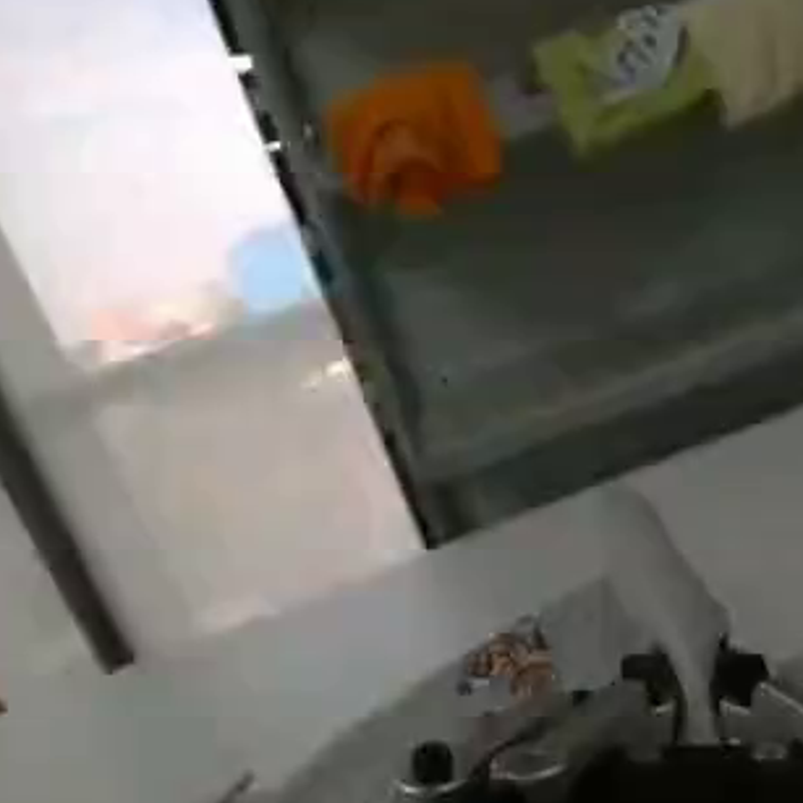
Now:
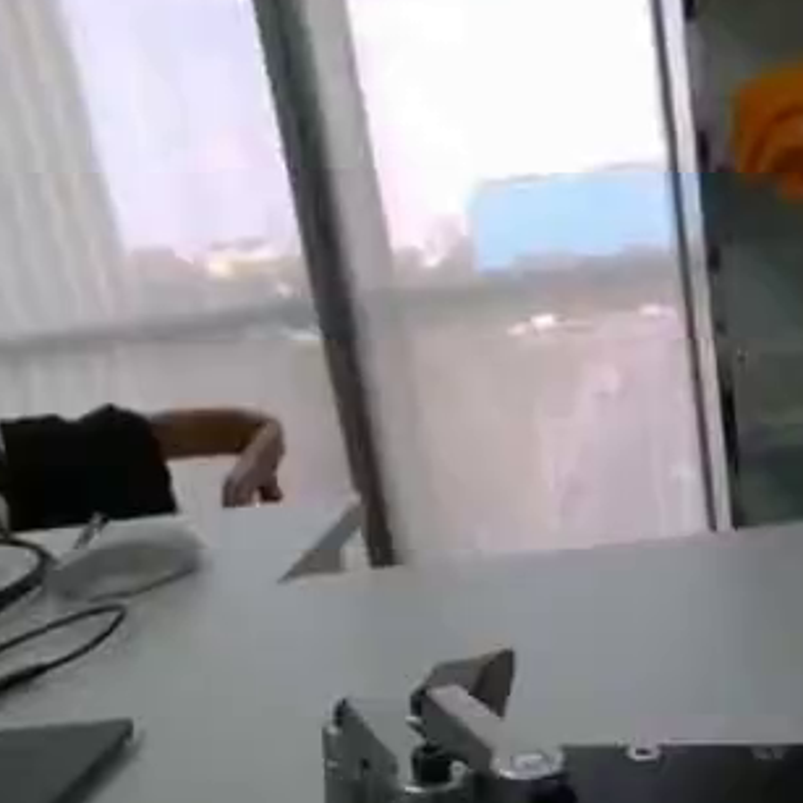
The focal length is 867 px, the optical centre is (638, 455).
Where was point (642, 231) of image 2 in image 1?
hidden
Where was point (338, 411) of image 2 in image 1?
[33, 536]
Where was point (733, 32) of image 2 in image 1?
[355, 44]
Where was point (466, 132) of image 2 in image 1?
[99, 205]
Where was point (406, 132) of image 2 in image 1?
[28, 217]
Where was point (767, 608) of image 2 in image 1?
[301, 685]
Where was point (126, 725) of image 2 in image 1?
out of view
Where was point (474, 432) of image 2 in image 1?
[198, 521]
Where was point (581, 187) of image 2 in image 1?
[244, 239]
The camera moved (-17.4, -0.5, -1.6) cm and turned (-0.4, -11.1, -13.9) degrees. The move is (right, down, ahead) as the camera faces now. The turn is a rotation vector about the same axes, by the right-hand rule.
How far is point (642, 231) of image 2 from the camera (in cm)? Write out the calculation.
Match in image 1: hidden, so can't triangulate
Depth by eye ≈ 162.3 cm
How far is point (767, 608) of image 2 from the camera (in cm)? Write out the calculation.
Match in image 1: (301, 685)
Lens distortion: small
With the camera's turn undone = (301, 685) rotated by (0.4, 11.1, 13.9) degrees = (441, 603)
Shift in x = 441 − 767 = -326 px
Pixels from centre = 441 − 638 = -197 px
Depth = (focal length × move right − pixels from centre × move ahead) ÷ shift = (867 × (-17.4) − (-197) × (-1.6)) ÷ (-326) = (-15085.8 − 315.2) ÷ (-326) = -15401 ÷ (-326) = 47.2 cm
